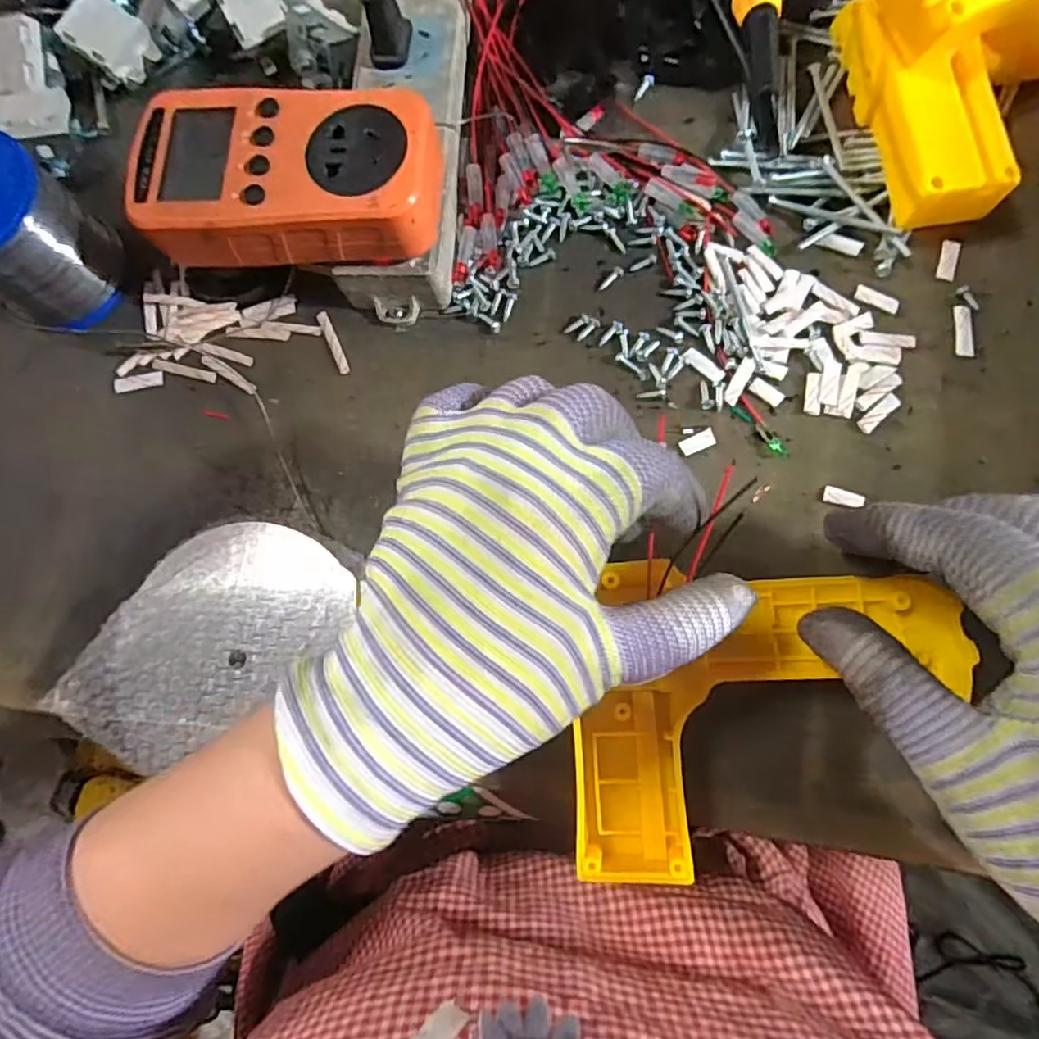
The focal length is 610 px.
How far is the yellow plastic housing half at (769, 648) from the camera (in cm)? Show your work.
Edge pixels: (601, 699), (970, 699)
Actual size ≈ 14.3 cm
Apparent size = 970 − 601 = 369 px
Distance from the camera = focal length × actual size ÷ apparent size = 610 × 14.3 ÷ 369 = 23.6 cm
